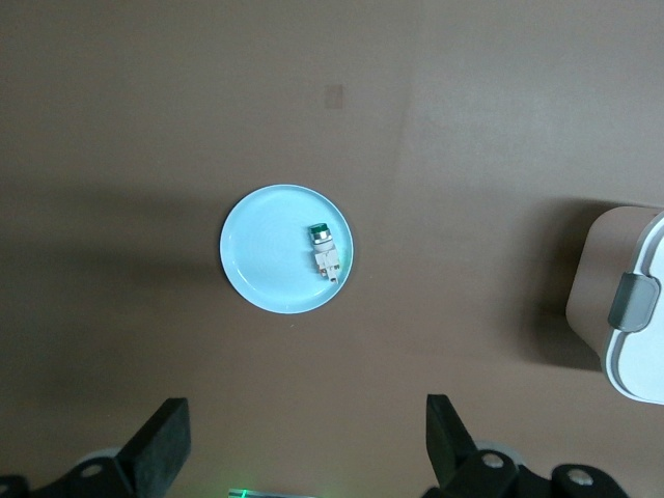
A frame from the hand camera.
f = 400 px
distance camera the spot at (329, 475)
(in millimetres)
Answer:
About 667 millimetres
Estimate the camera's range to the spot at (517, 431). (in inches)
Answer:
About 25.4 inches
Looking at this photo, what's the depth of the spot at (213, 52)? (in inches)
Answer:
About 20.2 inches
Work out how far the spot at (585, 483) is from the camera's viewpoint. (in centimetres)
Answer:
About 9.1 centimetres
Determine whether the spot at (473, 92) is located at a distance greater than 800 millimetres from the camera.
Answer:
No
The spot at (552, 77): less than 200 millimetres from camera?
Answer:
No
